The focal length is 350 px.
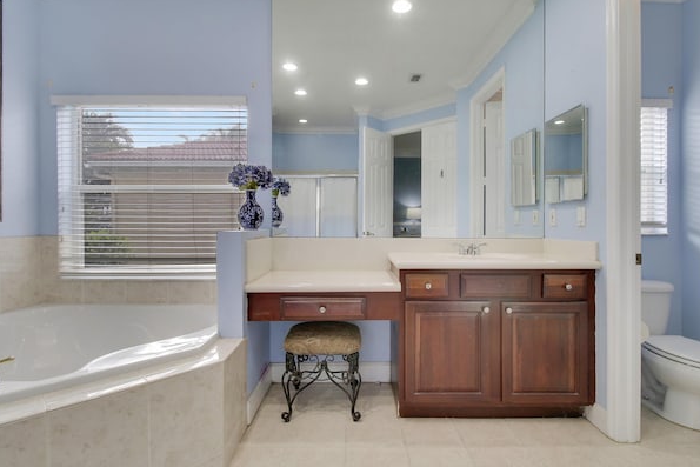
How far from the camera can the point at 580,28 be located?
1.90 metres

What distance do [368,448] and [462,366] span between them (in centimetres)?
64

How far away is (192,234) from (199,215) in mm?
138

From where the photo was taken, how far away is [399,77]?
7.71 ft

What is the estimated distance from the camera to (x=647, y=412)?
199 centimetres

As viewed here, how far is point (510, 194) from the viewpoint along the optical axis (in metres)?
2.38

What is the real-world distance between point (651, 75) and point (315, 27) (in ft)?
7.74

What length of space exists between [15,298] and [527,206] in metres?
3.37

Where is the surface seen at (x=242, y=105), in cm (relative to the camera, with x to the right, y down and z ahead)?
(-72, -87, 233)

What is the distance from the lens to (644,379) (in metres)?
2.16

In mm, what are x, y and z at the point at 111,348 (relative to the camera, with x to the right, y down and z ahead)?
(-1497, 722, 2198)

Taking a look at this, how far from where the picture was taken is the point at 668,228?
2.43 meters

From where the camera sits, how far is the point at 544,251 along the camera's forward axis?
2330mm

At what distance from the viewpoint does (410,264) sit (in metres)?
1.85

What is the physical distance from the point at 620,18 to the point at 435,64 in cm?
100

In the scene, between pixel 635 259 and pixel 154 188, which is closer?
pixel 635 259

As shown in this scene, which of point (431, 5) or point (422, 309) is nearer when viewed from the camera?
point (422, 309)

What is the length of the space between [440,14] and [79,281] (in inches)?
118

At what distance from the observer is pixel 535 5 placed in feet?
7.42

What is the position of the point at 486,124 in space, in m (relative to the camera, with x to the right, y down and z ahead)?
(0.94, -0.75, 2.36)
